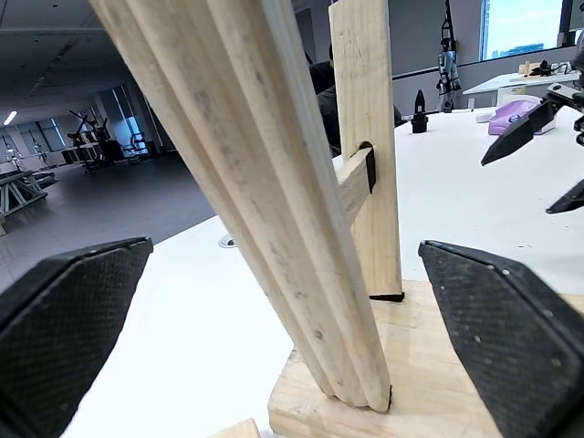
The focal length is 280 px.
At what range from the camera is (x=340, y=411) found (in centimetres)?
15.7

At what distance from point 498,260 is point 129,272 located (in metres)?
0.105

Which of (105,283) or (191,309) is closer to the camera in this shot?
(105,283)

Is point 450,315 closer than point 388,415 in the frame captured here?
Yes

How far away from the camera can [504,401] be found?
64 mm

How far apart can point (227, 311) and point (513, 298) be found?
0.938 ft

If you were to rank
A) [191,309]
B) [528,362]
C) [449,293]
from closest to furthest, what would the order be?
[528,362], [449,293], [191,309]

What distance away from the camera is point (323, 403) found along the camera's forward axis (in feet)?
0.536

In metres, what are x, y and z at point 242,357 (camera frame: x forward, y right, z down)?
(0.252, -0.044, 0.113)

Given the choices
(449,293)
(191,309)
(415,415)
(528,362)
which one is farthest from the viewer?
(191,309)

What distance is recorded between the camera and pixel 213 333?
11.22 inches

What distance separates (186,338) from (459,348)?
0.271 m

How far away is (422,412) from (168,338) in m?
0.244

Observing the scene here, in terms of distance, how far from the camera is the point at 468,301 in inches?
2.98

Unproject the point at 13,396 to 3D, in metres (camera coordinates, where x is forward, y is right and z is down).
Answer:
(0.071, -0.074, 0.043)

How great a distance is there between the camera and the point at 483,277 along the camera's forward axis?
0.227ft

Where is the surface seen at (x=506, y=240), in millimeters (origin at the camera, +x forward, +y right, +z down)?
(322, 251, 9)

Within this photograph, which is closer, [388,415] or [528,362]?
[528,362]

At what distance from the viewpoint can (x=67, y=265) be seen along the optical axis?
67 millimetres

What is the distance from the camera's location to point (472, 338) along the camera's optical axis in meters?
0.073

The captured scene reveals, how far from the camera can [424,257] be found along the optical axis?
3.87 inches
